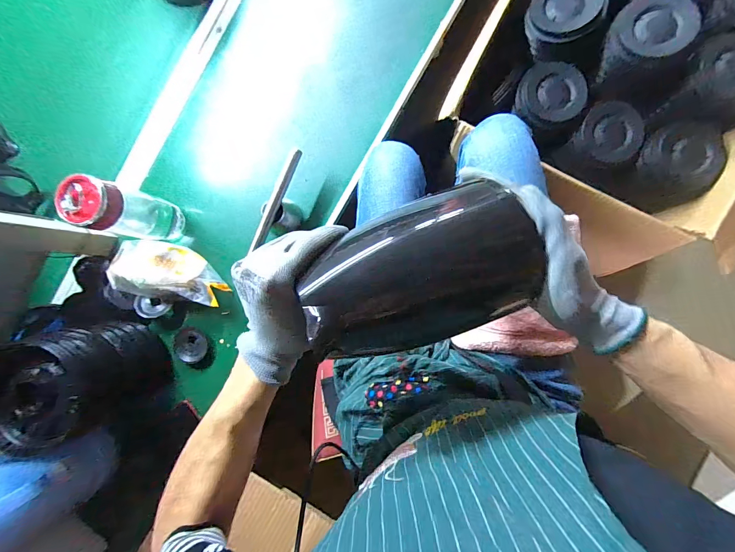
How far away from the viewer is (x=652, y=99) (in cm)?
58.6

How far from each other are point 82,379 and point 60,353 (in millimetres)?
67

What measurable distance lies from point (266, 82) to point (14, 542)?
778mm

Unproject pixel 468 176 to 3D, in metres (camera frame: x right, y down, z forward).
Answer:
(0.096, -0.095, 0.321)

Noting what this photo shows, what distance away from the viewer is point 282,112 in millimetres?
647

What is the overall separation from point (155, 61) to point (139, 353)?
2.602ft

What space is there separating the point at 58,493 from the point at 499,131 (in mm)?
800

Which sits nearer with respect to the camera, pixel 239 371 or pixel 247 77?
pixel 239 371

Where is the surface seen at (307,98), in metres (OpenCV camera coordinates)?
(-0.099, -0.294, 0.560)

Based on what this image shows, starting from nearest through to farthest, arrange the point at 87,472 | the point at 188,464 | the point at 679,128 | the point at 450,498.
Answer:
the point at 450,498 → the point at 188,464 → the point at 87,472 → the point at 679,128

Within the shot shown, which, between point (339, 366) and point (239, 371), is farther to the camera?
point (339, 366)

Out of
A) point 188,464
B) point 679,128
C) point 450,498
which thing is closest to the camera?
point 450,498

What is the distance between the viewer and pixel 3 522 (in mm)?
417

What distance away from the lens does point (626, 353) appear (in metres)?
0.28

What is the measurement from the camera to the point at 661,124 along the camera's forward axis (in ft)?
1.94

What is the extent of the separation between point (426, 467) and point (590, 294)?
194 millimetres

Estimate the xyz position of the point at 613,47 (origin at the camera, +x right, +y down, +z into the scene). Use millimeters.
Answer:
(403, -373, 552)

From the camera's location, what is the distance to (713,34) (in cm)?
53.8

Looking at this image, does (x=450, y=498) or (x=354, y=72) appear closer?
(x=450, y=498)

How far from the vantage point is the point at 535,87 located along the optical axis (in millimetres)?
600

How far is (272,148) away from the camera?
0.66 m

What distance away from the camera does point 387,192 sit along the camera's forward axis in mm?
496

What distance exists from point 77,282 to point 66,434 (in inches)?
10.45
